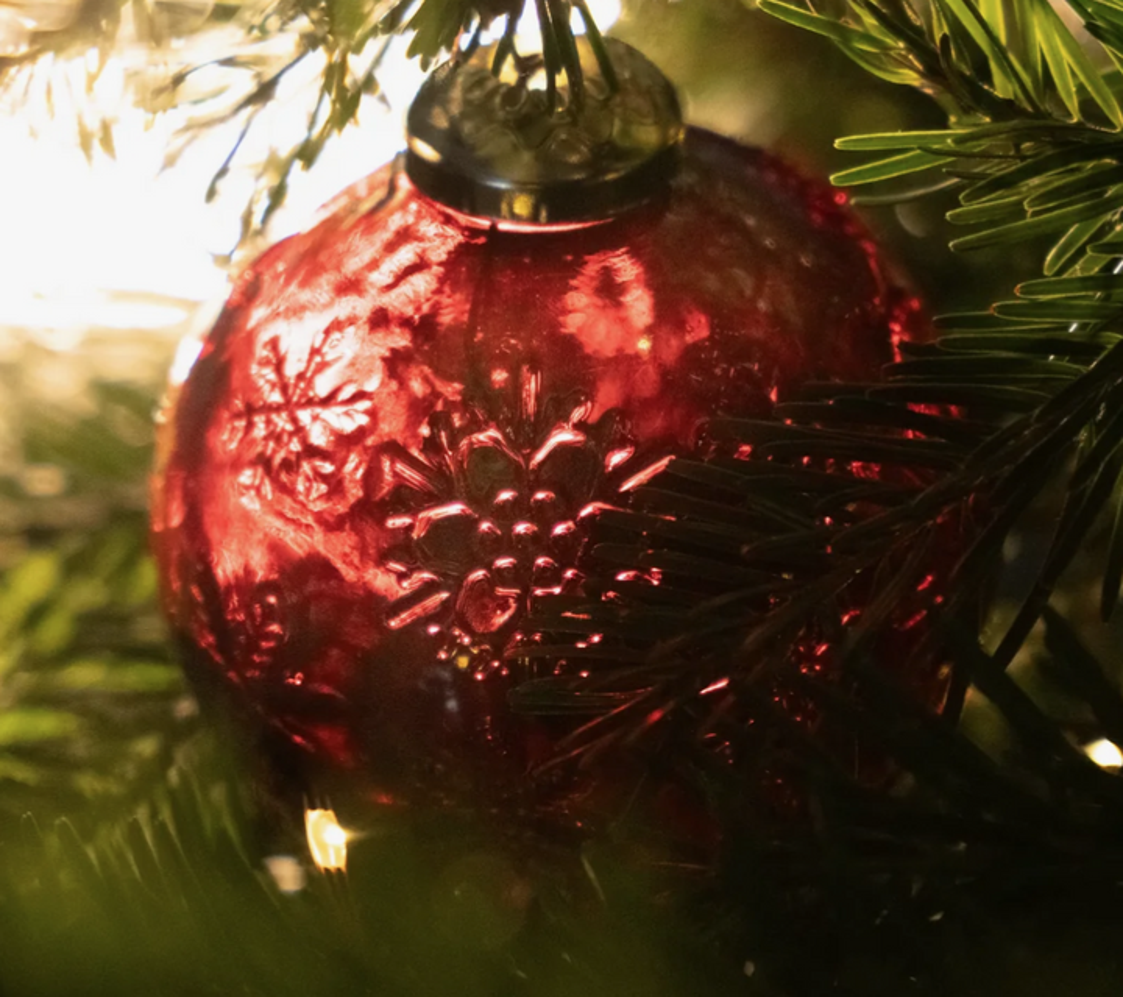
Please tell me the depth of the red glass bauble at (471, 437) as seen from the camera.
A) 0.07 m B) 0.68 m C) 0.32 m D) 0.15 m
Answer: D
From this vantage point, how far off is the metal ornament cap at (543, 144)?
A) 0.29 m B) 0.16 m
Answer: B
